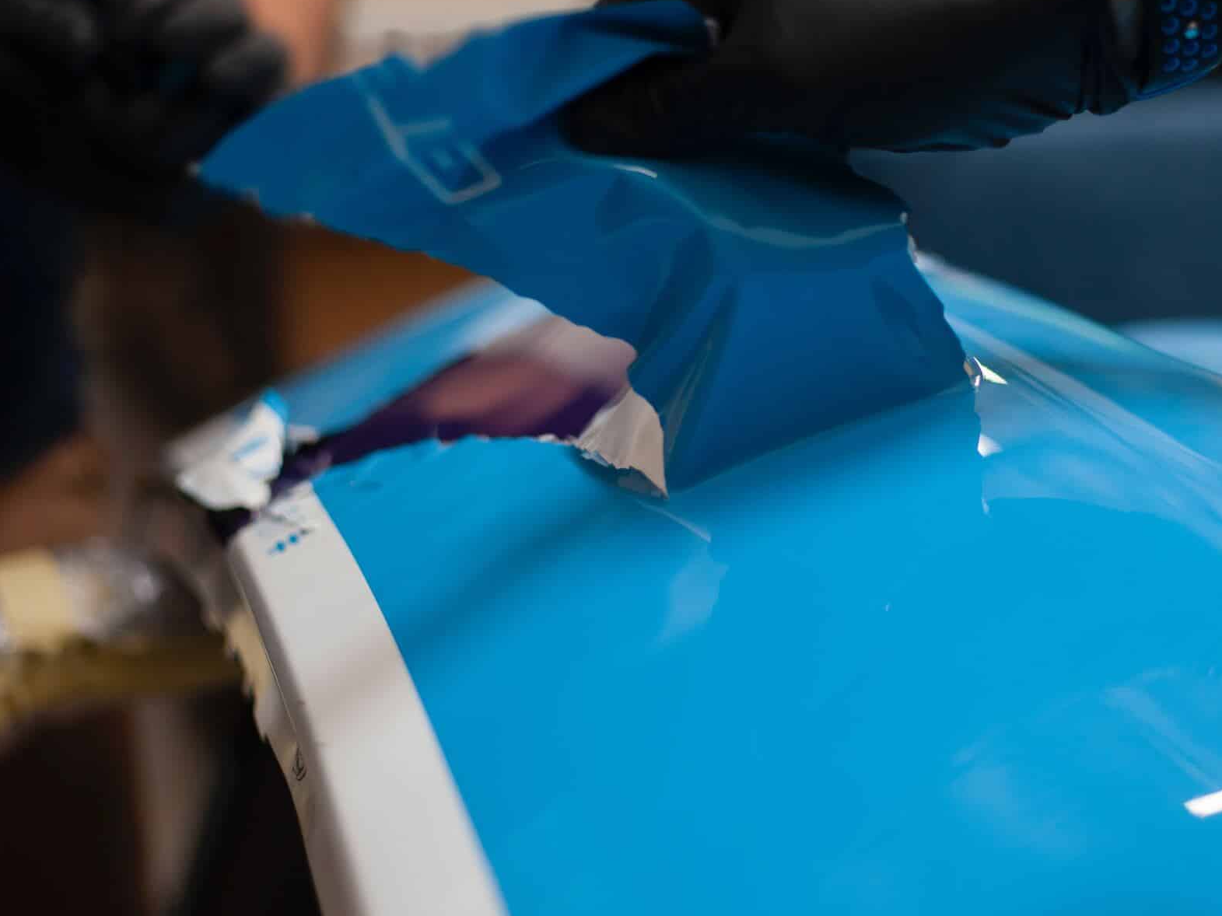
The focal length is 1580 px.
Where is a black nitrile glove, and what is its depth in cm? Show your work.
Pixel: (872, 30)
Endpoints: (572, 114), (1109, 1)
Span in pixels = √((1109 − 572)² + (114 − 1)²) = 549 px
Real span ≈ 13.3 cm
Distance = focal length × real span ÷ span in pixels = 1580 × 13.3 ÷ 549 = 38.3 cm
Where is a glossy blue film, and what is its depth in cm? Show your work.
Pixel: (620, 233)
Endpoints: (292, 98), (958, 379)
Span in pixels = √((958 − 292)² + (379 − 98)²) = 723 px
Real span ≈ 17.1 cm
Distance = focal length × real span ÷ span in pixels = 1580 × 17.1 ÷ 723 = 37.4 cm
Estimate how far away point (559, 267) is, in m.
0.38
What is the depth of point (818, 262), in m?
0.37
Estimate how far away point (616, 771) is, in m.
0.31
